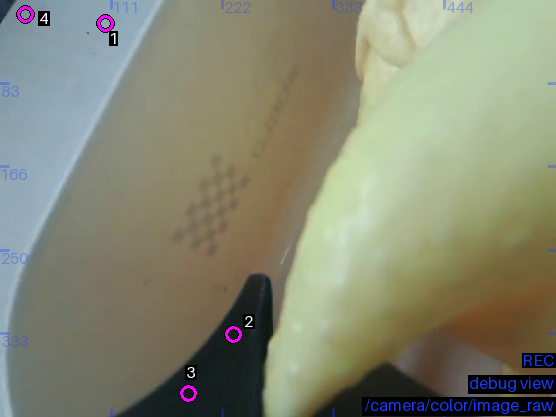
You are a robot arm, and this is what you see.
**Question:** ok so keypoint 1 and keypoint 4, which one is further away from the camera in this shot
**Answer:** keypoint 4

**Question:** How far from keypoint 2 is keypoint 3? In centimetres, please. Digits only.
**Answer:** 2.0

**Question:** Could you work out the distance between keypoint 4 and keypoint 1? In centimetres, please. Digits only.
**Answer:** 19.3

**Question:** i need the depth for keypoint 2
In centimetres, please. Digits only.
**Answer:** 8.6

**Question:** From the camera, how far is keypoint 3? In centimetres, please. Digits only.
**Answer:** 6.6

